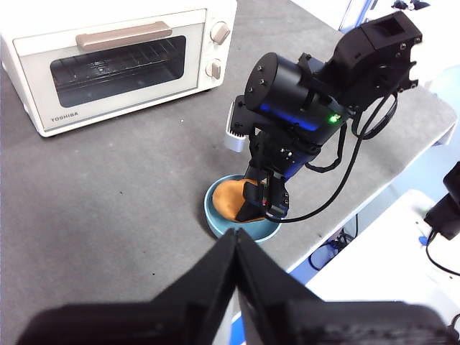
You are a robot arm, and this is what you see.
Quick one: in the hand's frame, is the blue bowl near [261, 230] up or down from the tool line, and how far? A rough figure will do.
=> You'd move 18 cm down.
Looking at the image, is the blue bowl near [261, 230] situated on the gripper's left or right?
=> Right, as far as I can tell.
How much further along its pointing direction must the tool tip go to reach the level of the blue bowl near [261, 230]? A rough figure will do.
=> Something like 33 cm.
